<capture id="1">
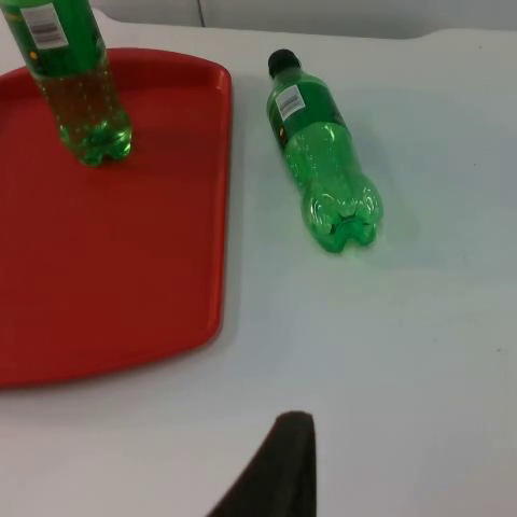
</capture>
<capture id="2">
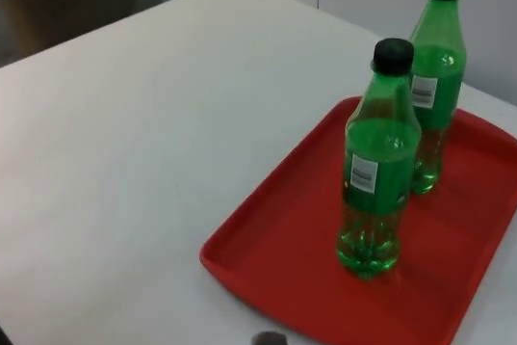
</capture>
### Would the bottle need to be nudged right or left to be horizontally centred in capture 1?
Left.

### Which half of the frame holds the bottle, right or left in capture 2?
Right.

